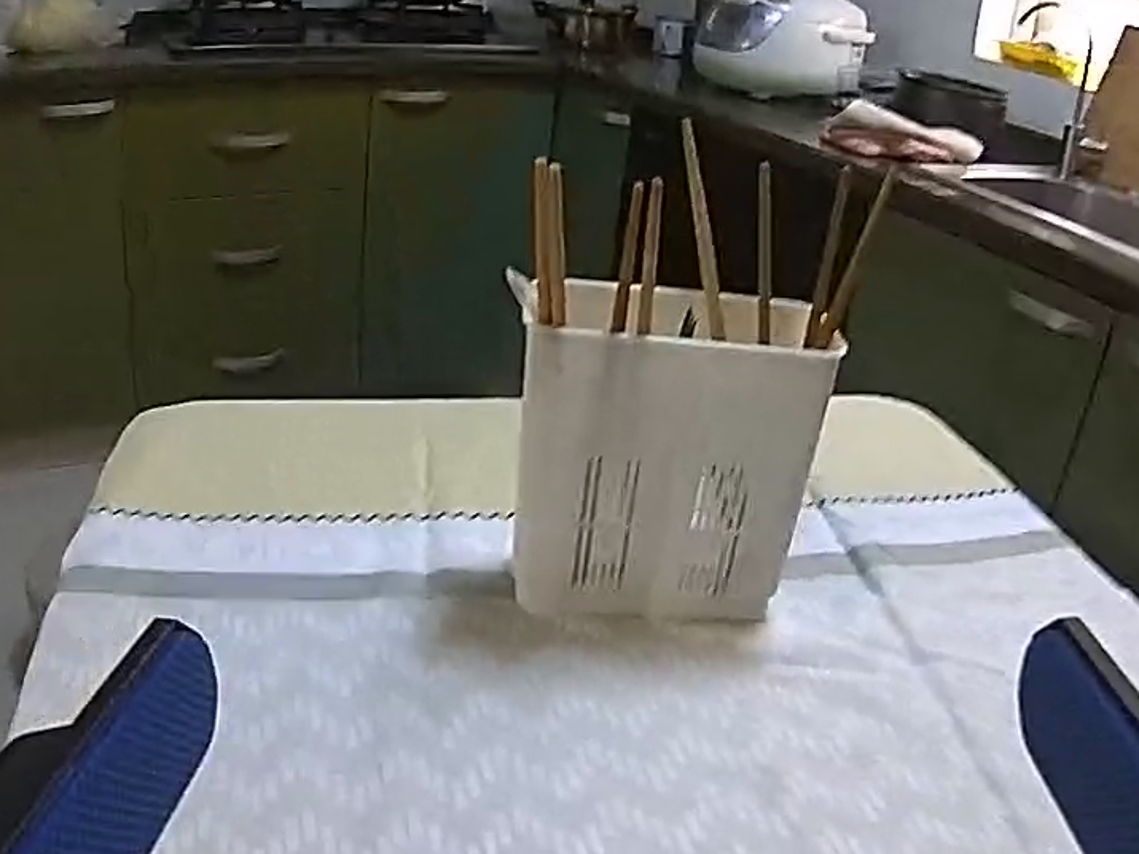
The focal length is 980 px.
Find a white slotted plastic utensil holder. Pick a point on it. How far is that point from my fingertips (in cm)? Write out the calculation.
Where the fingertips would meet: at (612, 616), depth ≈ 13.1 cm
White slotted plastic utensil holder: at (673, 472), depth ≈ 44.9 cm
Forward = object depth − fingertip depth = 44.9 − 13.1 = 31.8 cm
Right of the fingertips ≈ 2.7 cm
Down from the fingertips ≈ 1.7 cm
Total distance = √(forward² + right² + down²) = √(31.8² + 2.7² + 1.7²) = 32.0 cm
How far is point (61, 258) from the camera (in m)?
1.571
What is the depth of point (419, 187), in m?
1.891
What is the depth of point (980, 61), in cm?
171.9
